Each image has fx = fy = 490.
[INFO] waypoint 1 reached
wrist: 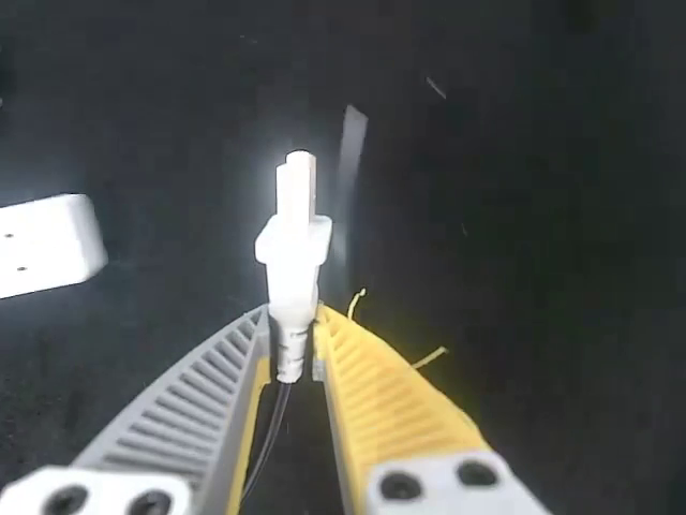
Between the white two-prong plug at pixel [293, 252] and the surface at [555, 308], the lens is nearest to the white two-prong plug at pixel [293, 252].
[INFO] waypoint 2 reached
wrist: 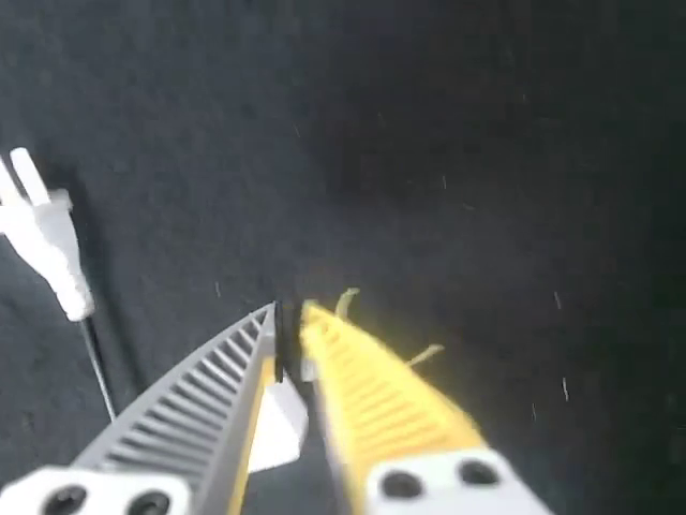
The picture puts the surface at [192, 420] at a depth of 0.088 m.
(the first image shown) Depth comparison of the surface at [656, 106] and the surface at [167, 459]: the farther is the surface at [656, 106].
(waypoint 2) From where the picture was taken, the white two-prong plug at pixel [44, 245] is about 0.150 m away.
